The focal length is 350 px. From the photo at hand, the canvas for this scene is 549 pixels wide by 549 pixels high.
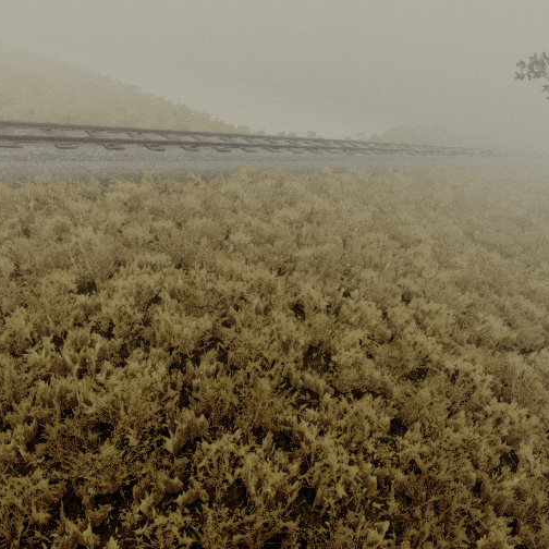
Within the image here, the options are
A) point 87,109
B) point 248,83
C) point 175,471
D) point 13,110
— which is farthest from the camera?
point 248,83

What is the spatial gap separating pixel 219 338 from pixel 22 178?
6273 mm

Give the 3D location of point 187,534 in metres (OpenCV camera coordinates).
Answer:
(-0.74, 2.25, 3.23)

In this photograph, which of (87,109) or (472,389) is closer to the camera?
(472,389)

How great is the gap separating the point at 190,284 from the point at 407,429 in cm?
404

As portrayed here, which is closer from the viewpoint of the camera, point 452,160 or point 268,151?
point 268,151

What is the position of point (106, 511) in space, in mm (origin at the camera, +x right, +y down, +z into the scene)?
(-1382, 1945, 3085)

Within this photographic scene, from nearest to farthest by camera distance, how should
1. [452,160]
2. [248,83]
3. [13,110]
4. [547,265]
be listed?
1. [547,265]
2. [13,110]
3. [452,160]
4. [248,83]

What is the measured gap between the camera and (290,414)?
402 cm

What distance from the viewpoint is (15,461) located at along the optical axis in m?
3.47

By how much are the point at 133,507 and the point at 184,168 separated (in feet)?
29.7

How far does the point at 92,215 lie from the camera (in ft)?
22.6

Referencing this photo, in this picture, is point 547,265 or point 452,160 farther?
point 452,160

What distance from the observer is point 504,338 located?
6.31 m

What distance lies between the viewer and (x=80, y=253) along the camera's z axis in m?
5.79

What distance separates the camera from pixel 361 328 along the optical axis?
581 centimetres

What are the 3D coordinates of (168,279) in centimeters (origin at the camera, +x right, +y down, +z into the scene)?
(-170, 6, 571)

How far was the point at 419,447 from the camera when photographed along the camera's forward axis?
12.5 ft

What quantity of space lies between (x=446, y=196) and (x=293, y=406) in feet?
37.8
